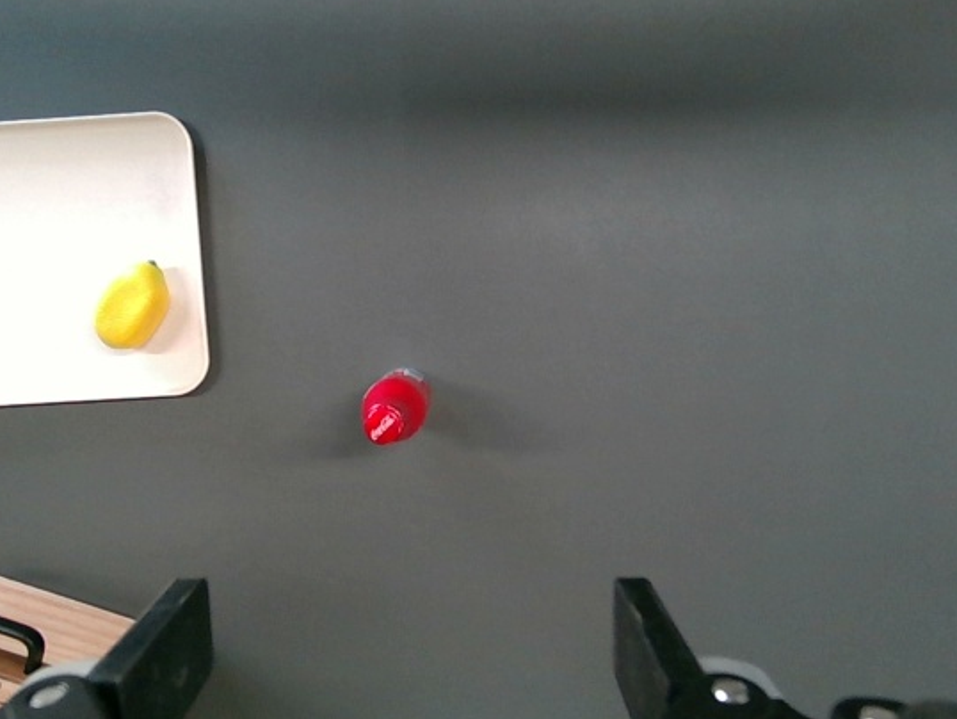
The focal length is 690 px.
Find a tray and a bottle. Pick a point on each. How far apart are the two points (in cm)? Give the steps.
Tray: at (6, 225), depth ≈ 64.3 cm
Bottle: at (394, 408), depth ≈ 53.5 cm
Difference in the image plane ≈ 41.1 cm
Depth difference = 64.3 - 53.5 = 10.8 cm
Straight-line distance = √(difference in the image plane² + depth difference²) = √(41.1² + 10.8²) = 42.5 cm
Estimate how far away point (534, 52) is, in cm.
64.7
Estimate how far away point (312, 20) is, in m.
0.643
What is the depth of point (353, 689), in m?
0.669
